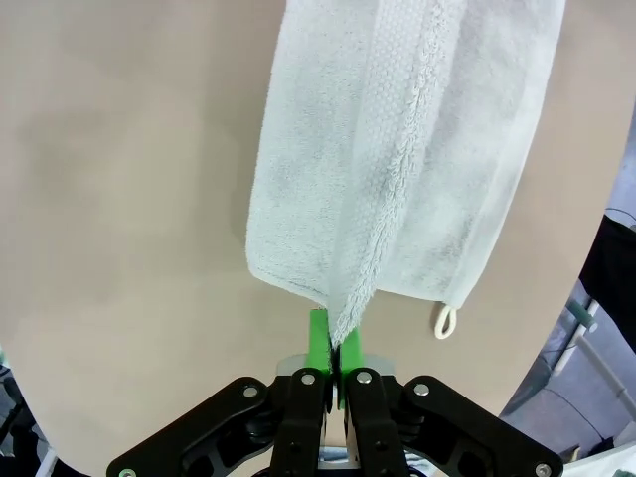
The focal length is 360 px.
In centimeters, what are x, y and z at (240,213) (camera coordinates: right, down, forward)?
(-5.3, -2.2, 24.2)

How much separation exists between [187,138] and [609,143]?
0.332 metres

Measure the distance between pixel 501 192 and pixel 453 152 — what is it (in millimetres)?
51

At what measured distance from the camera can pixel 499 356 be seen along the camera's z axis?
0.308m

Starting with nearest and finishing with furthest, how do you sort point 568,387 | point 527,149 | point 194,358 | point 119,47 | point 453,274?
point 119,47 < point 527,149 < point 453,274 < point 194,358 < point 568,387

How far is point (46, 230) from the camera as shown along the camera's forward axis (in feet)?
0.790

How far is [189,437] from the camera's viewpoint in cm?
8.0

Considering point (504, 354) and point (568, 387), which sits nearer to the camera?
point (504, 354)

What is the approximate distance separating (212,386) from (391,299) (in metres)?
0.182

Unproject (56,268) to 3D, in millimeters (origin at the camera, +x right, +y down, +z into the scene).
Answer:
(-229, 20, 255)

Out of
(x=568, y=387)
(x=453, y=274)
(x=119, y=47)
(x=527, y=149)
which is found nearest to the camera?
(x=119, y=47)

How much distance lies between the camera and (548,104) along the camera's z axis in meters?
0.213

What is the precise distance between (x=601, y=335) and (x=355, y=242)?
208.6 centimetres

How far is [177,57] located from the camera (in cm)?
19.7

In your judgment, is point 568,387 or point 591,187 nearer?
point 591,187

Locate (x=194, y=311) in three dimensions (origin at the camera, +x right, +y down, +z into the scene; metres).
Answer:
(-0.100, 0.053, 0.274)

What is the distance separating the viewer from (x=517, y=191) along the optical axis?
241mm

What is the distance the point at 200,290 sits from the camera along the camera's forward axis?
0.266 m

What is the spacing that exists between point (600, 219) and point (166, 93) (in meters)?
0.363

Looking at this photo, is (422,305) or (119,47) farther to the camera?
(422,305)

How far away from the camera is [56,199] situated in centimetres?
23.1

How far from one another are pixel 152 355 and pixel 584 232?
40.2cm

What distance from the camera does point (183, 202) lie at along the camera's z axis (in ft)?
0.779
